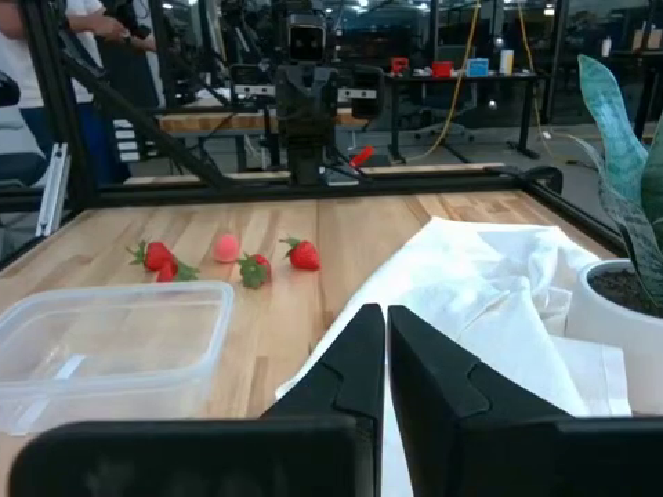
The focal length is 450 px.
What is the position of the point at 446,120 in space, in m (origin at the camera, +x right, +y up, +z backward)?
(1.126, 1.244, -4.325)

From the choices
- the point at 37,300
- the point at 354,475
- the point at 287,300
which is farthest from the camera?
the point at 287,300

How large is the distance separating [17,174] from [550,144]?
4.404 m

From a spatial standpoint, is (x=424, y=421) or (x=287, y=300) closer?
(x=424, y=421)

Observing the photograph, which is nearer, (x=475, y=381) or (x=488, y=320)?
(x=475, y=381)

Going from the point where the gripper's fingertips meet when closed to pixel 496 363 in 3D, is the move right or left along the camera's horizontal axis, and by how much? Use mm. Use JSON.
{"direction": "right", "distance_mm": 98}

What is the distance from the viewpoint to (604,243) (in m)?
0.540

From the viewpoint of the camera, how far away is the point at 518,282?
14.16 inches

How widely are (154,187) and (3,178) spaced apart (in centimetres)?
210.5

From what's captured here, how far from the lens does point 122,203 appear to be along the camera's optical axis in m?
0.761

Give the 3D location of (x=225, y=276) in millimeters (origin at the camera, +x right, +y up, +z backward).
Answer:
(-119, -32, -516)

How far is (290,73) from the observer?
0.529 m

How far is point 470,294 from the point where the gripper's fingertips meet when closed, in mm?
309

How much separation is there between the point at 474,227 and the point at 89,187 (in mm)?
602

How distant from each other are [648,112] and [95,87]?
162.19 inches

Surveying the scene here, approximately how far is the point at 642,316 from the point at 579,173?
3.906m

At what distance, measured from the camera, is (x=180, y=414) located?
309 mm

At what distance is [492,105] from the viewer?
4391 millimetres

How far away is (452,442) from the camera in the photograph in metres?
0.064

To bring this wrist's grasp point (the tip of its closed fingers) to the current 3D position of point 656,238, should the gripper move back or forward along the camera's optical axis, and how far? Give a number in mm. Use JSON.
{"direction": "forward", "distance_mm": 156}

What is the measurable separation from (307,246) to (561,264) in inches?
10.48

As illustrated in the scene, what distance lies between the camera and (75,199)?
73.3 cm

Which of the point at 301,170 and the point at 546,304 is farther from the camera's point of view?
the point at 301,170

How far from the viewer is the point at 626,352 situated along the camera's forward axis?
282 mm

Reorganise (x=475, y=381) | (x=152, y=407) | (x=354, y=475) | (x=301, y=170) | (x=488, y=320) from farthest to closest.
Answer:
(x=301, y=170), (x=488, y=320), (x=152, y=407), (x=475, y=381), (x=354, y=475)

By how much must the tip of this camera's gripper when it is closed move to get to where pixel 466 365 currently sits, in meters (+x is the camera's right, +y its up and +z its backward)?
(0.007, -0.001, 0.034)

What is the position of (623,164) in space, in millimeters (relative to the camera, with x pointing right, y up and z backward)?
(200, 57, -297)
